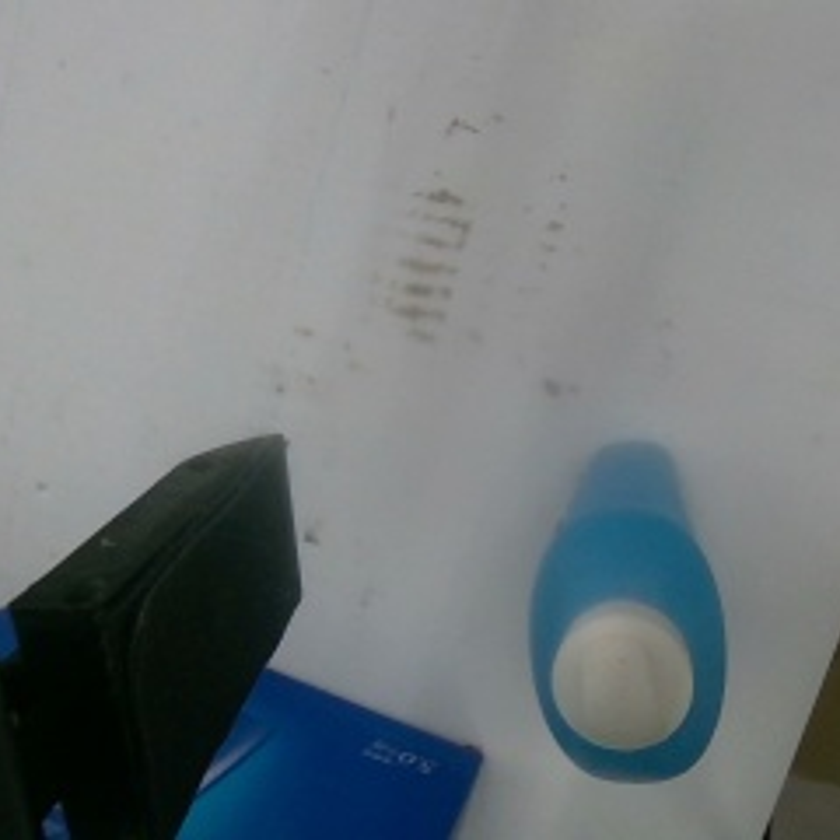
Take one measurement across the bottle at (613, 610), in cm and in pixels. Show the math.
Actual size ≈ 4.9 cm
Opposite edges: (530, 610), (719, 610)
Size in pixels = 719 - 530 = 189 px
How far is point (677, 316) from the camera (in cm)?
35.1
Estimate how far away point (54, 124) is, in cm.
38.8
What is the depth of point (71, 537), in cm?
40.6
